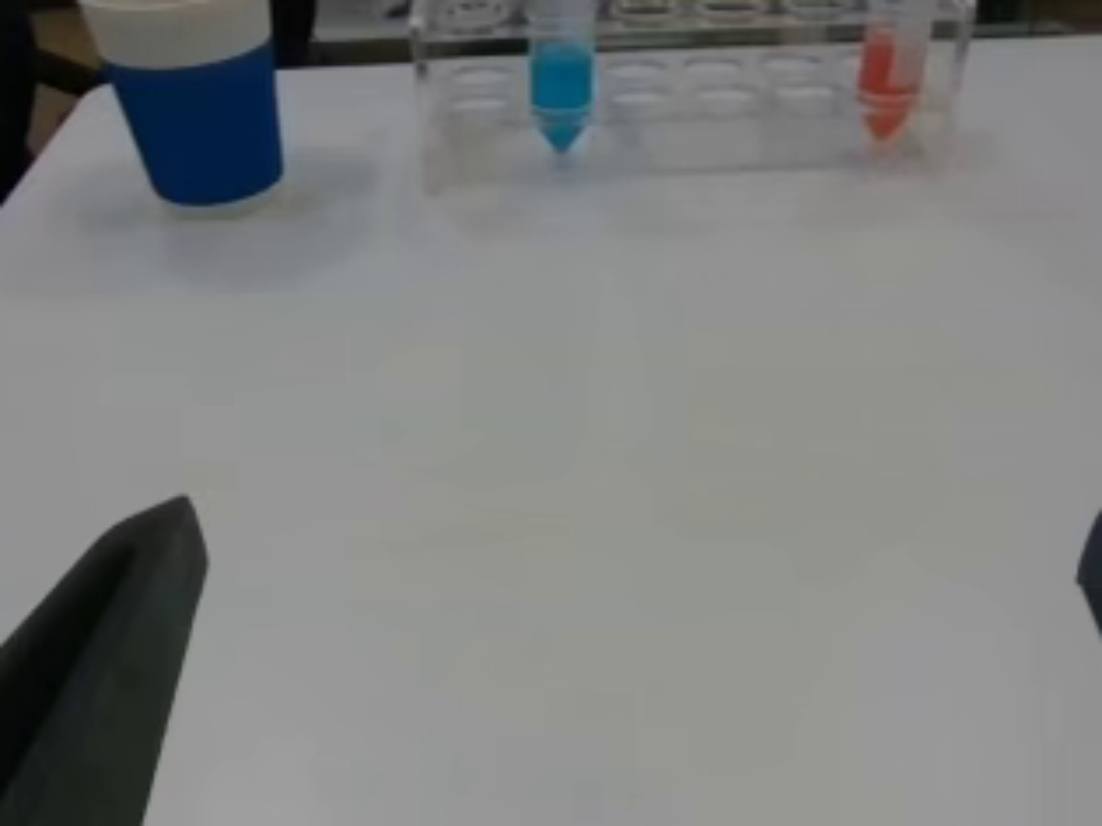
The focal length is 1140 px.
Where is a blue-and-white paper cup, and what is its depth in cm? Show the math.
Pixel: (197, 78)
Endpoints: (117, 89), (274, 76)
Size in pixels = sqrt((274 - 117)^2 + (89 - 76)^2) = 158 px
Actual size: about 6.4 cm
Depth = focal length * actual size / size in pixels = 1140 * 6.4 / 158 = 46.2 cm
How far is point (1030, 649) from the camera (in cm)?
30.1
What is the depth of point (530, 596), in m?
0.323
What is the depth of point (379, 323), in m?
0.433
